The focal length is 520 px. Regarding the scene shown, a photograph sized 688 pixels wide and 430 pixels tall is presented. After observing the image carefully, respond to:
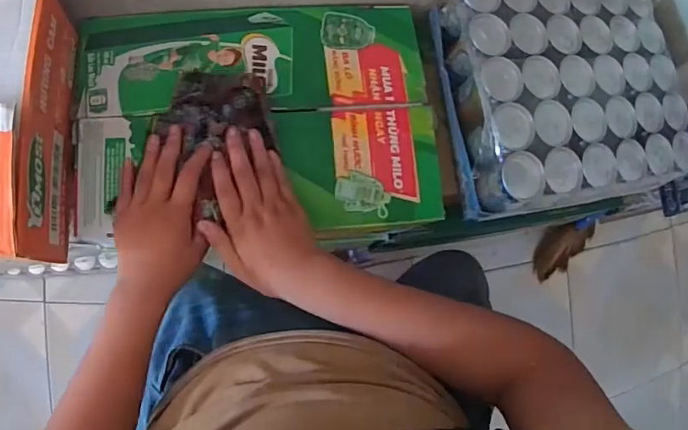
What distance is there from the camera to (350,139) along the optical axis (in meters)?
0.552

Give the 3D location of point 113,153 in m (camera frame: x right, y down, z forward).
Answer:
(-0.236, -0.059, 0.493)

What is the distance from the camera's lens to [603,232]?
1.193 m

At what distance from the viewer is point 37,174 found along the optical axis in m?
0.399

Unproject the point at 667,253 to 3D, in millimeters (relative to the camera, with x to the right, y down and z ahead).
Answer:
(879, 147, 1205)

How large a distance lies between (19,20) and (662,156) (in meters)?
0.723

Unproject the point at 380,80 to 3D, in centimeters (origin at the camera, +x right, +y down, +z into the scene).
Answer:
(4.3, -14.8, 56.1)

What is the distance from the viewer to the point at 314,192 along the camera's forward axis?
0.538 m

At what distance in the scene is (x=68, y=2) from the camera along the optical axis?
0.462 m

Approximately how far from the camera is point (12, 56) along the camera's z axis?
374 millimetres

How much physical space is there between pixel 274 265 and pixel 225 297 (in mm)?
111

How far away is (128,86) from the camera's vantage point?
1.635ft

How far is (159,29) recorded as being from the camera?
53.0 cm

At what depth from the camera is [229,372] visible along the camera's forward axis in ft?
1.382
